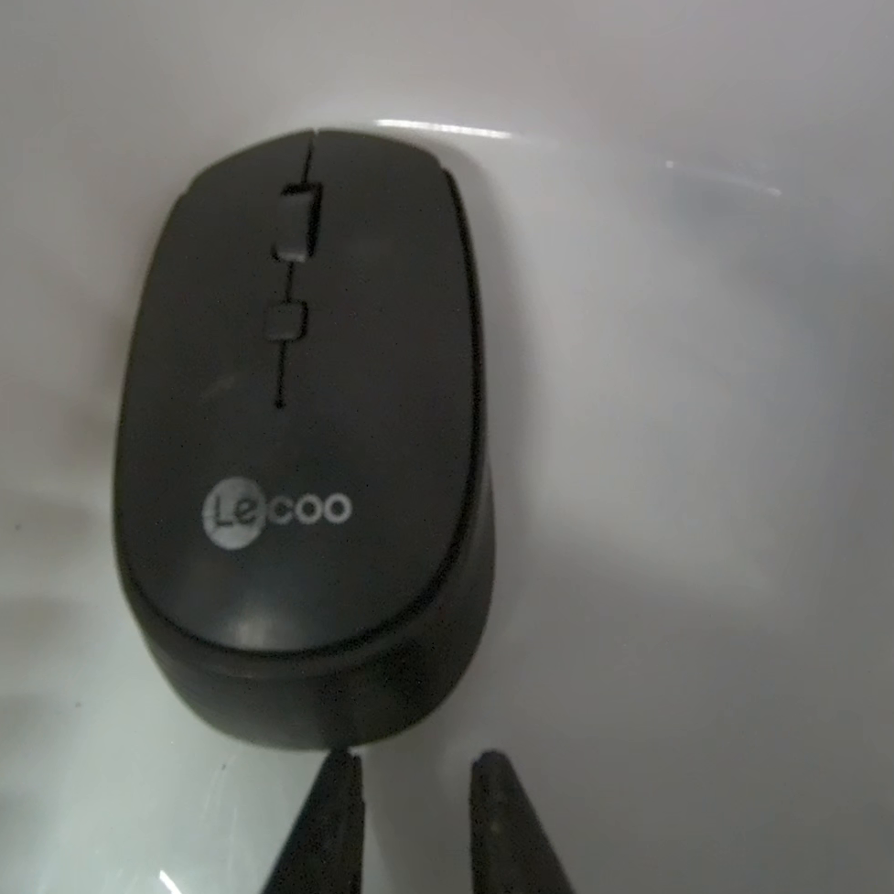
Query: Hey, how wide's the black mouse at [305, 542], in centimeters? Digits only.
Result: 5.5
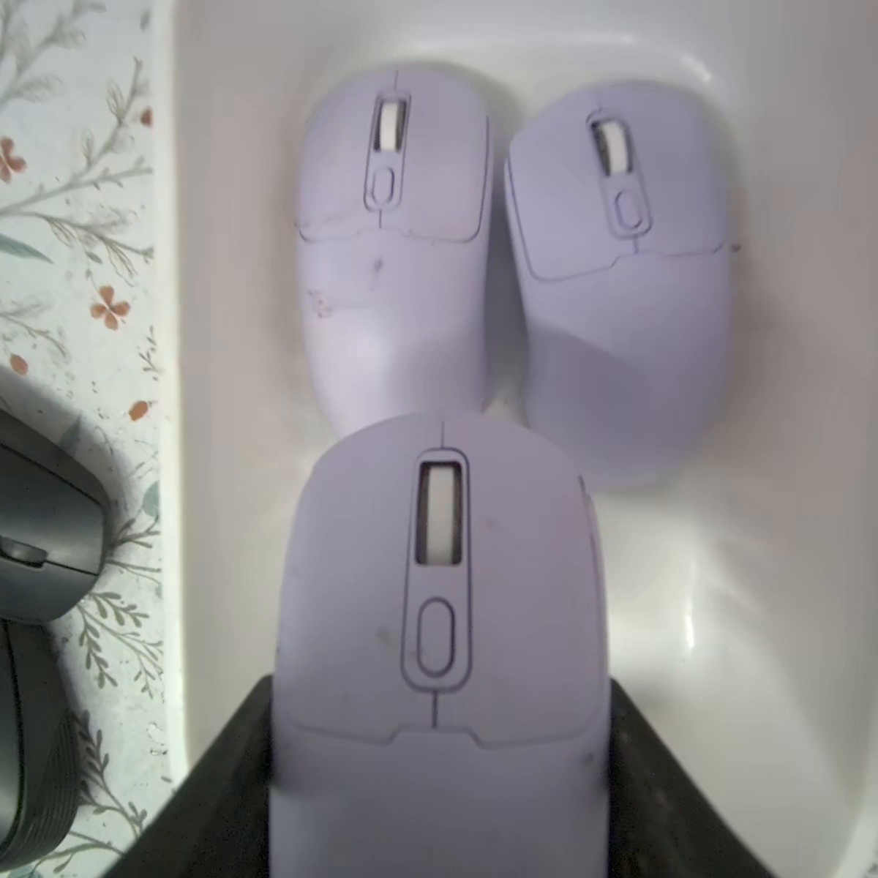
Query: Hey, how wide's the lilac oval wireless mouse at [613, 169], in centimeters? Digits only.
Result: 5.7
